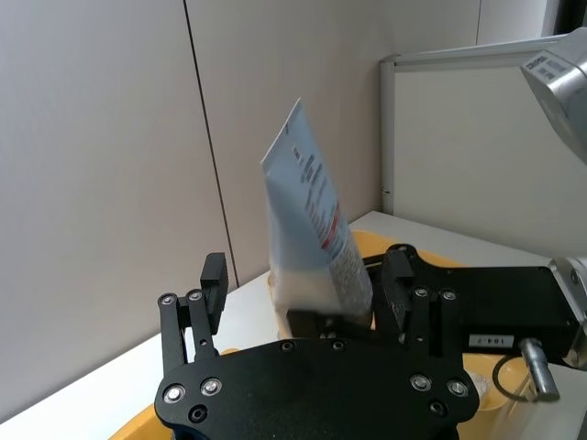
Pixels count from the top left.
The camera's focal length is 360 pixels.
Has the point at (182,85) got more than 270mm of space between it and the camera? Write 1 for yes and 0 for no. 1
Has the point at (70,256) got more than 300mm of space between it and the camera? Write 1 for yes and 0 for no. 1
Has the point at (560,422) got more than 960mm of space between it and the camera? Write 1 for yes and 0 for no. 0
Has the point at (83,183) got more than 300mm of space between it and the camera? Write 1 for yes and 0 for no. 1
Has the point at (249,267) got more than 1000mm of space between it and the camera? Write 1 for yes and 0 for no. 0
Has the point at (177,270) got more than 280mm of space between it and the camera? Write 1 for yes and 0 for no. 1
